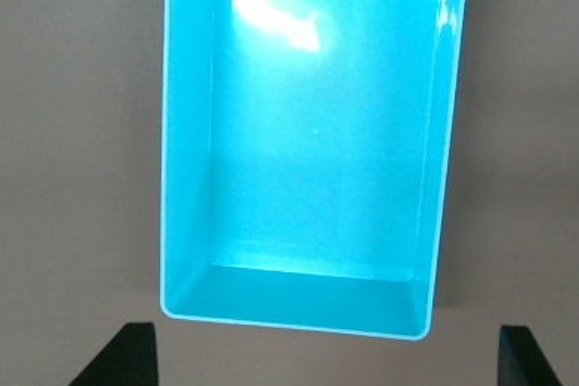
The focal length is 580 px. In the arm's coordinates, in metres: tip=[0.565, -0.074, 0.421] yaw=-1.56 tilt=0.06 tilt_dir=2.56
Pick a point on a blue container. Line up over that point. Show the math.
Blue container: at (310, 66)
Spot straight below the gripper: (368, 142)
Gap right in the image ≈ -0.056 m
Gap up in the image ≈ 0.078 m
Image right, in the arm's axes = (cos(yaw), sin(yaw)) = (cos(-1.56), sin(-1.56)) = (0.011, -1.000)
Image up, in the arm's axes = (-sin(yaw), cos(yaw)) = (1.000, 0.011)
Move = gap right · image right + gap up · image up = -0.056 · (0.011, -1.000) + 0.078 · (1.000, 0.011) = (0.077, 0.057) m
Goal = tip + move = (0.565, -0.074) + (0.077, 0.057) = (0.642, -0.017) m
Length of the move = √(0.077² + 0.057²) = 0.096 m
Already lined up (within 0.02 m)? 0.096 ≥ 0.02, so no
